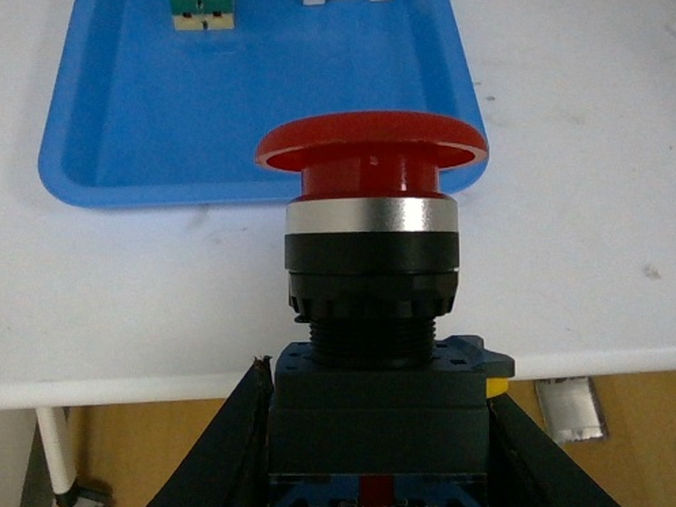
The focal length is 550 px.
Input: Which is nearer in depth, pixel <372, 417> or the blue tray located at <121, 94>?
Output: Of pixel <372, 417> and the blue tray located at <121, 94>, the one in front from the camera's view is pixel <372, 417>.
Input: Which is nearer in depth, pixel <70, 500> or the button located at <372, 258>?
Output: Of pixel <70, 500> and the button located at <372, 258>, the one in front from the camera's view is the button located at <372, 258>.
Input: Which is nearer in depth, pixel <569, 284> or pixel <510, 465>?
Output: Of pixel <569, 284> and pixel <510, 465>, the one in front from the camera's view is pixel <510, 465>.
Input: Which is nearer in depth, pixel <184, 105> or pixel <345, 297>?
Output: Of pixel <184, 105> and pixel <345, 297>, the one in front from the camera's view is pixel <345, 297>.
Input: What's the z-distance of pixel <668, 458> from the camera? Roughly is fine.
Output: In this image, the depth of pixel <668, 458> is roughly 96 centimeters.
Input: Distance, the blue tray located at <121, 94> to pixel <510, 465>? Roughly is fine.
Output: A string stretched from the blue tray located at <121, 94> to pixel <510, 465> would measure 37 centimeters.
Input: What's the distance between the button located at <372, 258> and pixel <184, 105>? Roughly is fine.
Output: The straight-line distance between the button located at <372, 258> and pixel <184, 105> is 33 centimeters.
